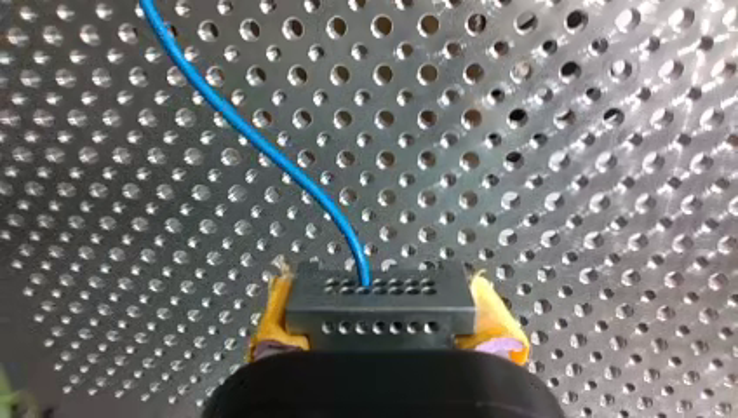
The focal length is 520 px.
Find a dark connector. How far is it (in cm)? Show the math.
Position in the image: (380, 291)
Edges: (286, 305), (474, 305)
Size in pixels = 474 − 286 = 188 px
True size ≈ 4.2 cm
Depth = focal length × true size / size in pixels = 520 × 4.2 / 188 = 11.6 cm
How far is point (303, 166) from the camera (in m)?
0.273
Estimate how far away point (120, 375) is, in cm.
37.1
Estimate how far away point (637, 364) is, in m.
0.291
